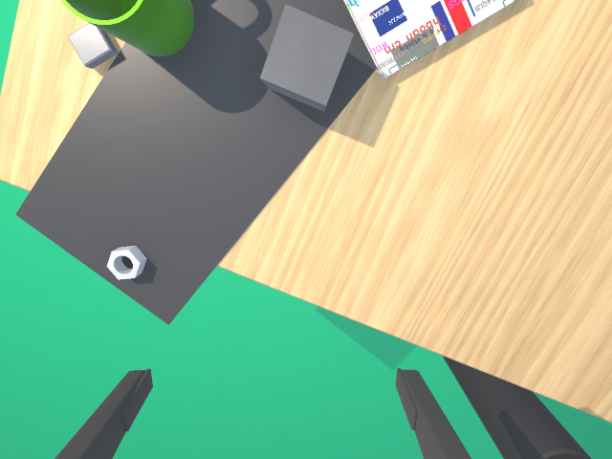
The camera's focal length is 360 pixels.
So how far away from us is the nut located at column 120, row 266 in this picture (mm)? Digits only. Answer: 400
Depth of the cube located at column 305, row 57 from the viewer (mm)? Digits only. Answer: 299
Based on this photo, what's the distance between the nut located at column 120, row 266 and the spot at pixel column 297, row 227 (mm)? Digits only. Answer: 201
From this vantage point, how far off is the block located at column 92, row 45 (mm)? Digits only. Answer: 344
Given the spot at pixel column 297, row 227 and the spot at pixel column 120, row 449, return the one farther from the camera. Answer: spot at pixel column 120, row 449
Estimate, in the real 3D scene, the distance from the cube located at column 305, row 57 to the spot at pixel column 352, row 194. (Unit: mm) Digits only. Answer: 144
